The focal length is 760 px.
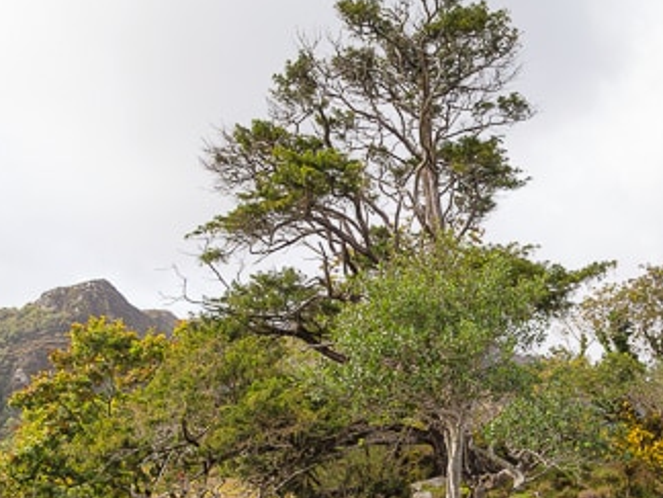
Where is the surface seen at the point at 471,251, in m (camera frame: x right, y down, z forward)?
(4.48, 0.07, 23.82)

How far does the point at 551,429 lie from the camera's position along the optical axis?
1743 centimetres

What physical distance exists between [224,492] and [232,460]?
14.4 m

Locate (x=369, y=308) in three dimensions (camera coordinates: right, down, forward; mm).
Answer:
(970, 1493, 18832)

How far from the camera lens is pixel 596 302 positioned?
41.5 meters

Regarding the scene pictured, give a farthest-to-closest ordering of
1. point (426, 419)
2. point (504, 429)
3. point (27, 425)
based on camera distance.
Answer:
point (27, 425), point (426, 419), point (504, 429)

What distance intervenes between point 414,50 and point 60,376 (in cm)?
2667

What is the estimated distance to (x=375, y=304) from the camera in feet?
61.0

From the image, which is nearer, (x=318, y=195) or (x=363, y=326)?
(x=363, y=326)

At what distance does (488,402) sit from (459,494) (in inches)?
100

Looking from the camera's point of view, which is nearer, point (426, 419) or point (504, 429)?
point (504, 429)

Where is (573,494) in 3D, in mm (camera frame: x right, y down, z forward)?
(7231, 7334, 21249)

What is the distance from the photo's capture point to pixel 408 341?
692 inches

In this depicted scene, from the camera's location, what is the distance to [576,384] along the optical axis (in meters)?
20.8

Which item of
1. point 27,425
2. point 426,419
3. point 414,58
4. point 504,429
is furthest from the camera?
point 414,58

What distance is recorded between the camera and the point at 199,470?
77.7ft

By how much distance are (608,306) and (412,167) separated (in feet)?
55.2

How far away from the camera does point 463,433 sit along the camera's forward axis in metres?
18.8

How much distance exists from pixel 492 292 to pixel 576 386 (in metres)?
4.88

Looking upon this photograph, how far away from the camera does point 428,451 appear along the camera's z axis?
27.3m

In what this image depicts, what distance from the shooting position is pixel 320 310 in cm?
2777

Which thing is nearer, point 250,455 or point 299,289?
point 250,455

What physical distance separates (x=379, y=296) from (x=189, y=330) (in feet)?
32.6
